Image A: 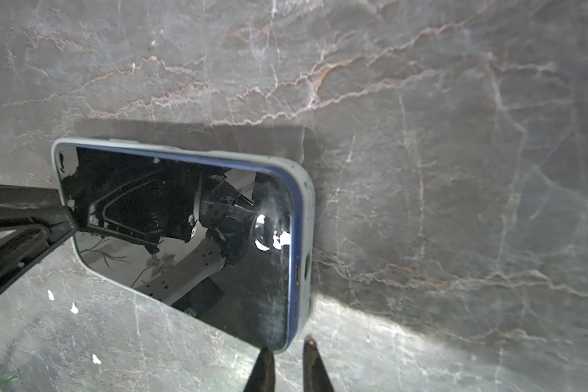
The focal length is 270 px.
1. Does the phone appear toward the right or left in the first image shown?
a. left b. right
a
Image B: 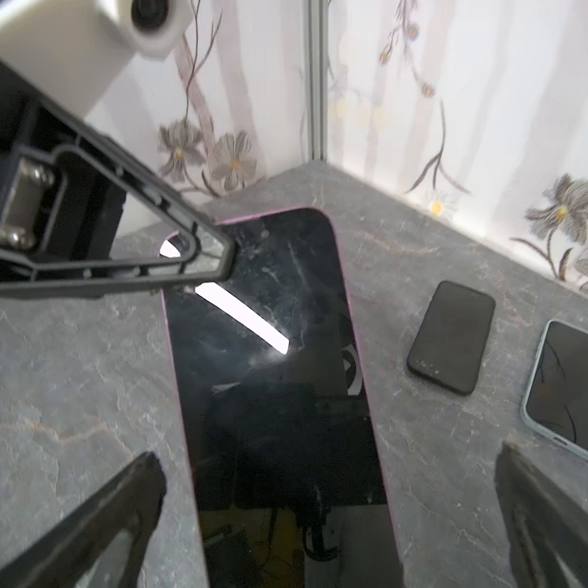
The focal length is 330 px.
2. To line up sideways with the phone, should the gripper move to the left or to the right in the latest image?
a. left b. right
b
